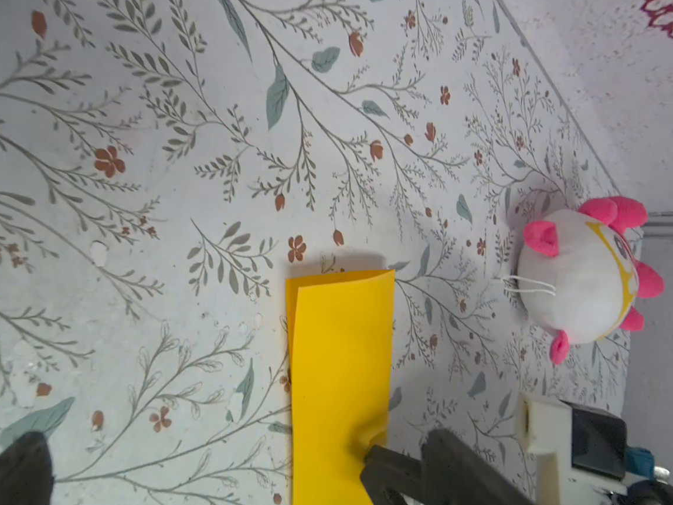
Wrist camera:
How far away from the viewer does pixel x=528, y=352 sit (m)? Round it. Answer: 0.51 metres
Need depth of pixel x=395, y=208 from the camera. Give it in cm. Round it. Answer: 33 centimetres
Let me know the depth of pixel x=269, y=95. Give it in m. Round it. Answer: 0.24 metres
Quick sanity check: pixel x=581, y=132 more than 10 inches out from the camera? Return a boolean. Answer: true
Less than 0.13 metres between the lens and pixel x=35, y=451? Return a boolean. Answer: true
